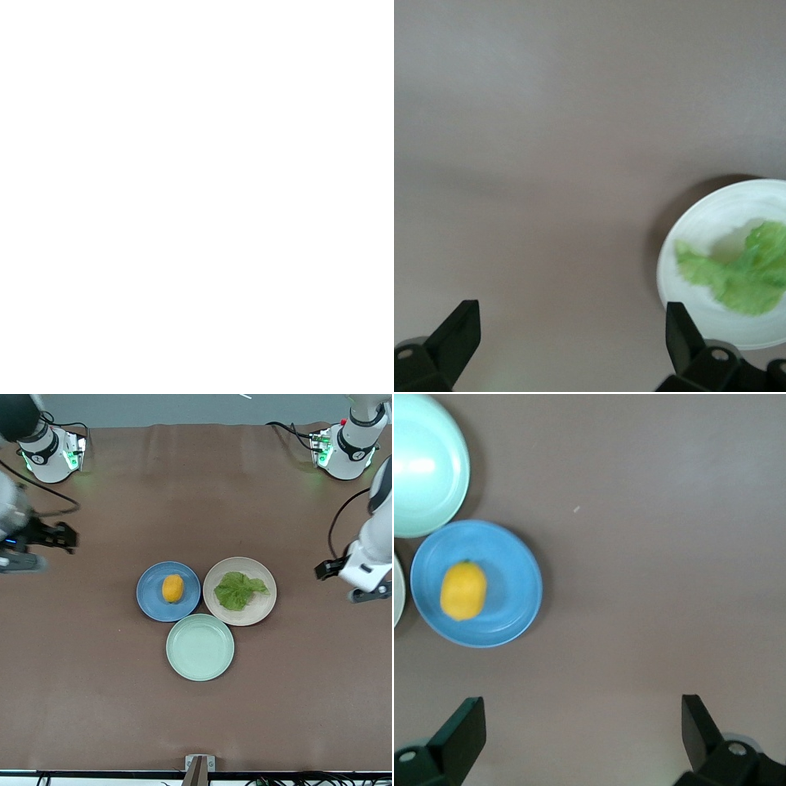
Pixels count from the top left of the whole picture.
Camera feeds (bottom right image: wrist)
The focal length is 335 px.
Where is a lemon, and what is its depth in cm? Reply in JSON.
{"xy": [464, 590], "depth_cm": 46.6}
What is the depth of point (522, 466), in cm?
48.1
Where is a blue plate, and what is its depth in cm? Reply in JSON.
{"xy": [513, 557], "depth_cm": 50.3}
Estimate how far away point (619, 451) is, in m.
0.476
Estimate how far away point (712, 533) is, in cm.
50.6
